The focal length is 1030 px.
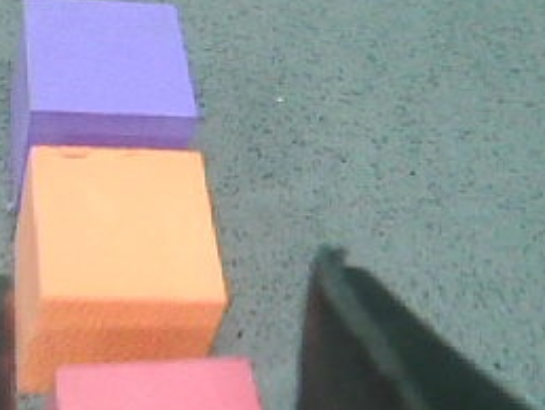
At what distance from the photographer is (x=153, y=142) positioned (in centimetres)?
37.0

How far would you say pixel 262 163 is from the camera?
1.451 feet

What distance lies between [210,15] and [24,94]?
0.477 feet

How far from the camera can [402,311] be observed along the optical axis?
0.347 feet

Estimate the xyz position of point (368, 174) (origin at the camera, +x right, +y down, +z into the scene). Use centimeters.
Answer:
(4.1, -1.3, 45.5)

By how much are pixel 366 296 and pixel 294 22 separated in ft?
1.344

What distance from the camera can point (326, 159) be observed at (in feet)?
1.487

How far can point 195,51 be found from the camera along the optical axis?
0.473 meters

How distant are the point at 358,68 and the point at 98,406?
0.257 m

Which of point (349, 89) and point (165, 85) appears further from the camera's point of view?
point (349, 89)

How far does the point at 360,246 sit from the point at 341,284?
0.319m

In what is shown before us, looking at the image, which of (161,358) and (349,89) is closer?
(161,358)

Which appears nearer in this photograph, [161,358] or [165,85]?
[161,358]

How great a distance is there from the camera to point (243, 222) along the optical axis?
1.376 ft

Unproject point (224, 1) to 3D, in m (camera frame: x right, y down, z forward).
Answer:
(-0.023, -0.100, 0.502)

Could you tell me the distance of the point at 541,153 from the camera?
0.493m

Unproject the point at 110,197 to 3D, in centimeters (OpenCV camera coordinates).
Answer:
(-5.2, -0.2, 33.2)

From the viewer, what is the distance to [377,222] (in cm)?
43.9

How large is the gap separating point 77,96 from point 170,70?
0.038 meters

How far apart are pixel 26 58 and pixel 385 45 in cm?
20.8

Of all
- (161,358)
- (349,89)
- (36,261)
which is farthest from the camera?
(349,89)

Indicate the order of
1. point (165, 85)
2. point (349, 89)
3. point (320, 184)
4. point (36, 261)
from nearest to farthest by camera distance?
1. point (36, 261)
2. point (165, 85)
3. point (320, 184)
4. point (349, 89)

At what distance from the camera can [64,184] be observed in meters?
0.330
